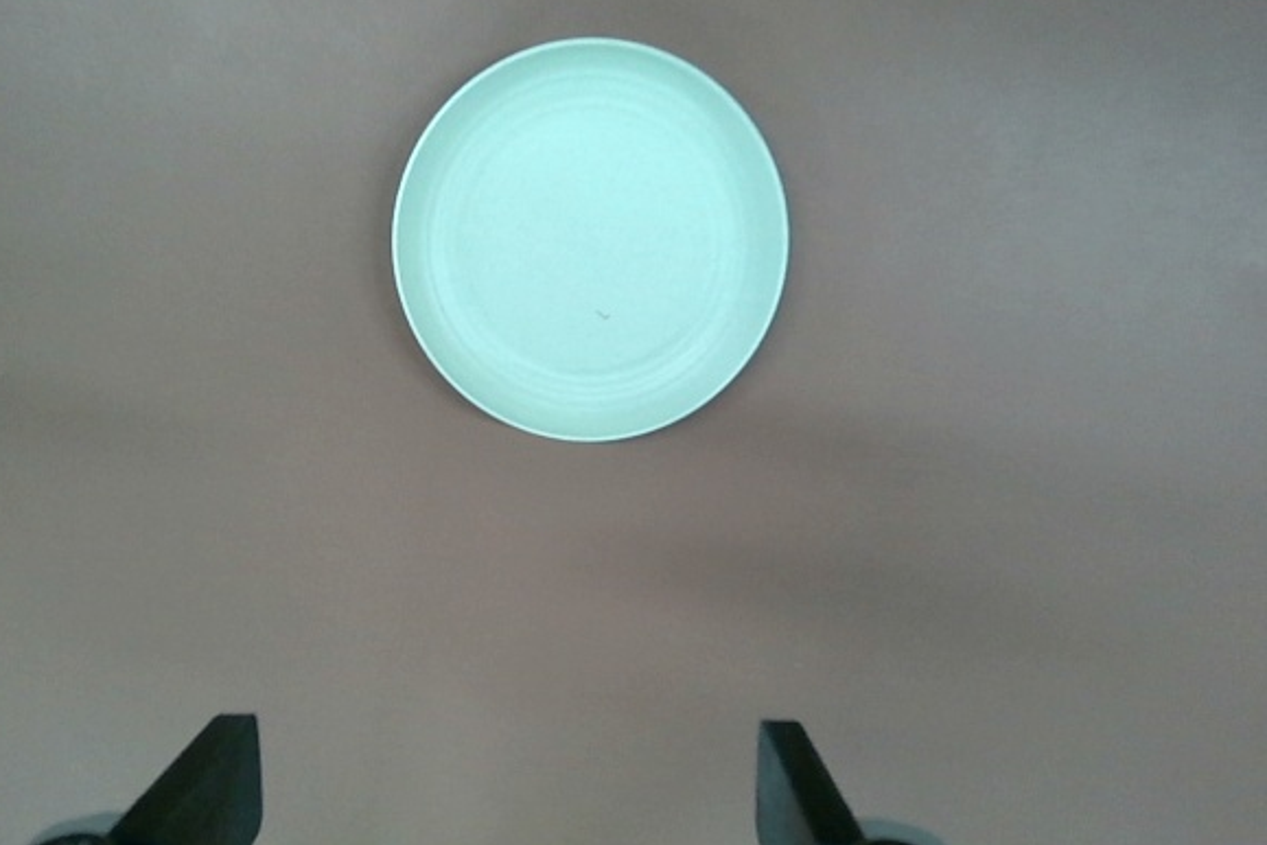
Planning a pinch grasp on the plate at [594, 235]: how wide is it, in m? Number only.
0.224
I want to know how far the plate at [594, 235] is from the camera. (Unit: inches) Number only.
19.3
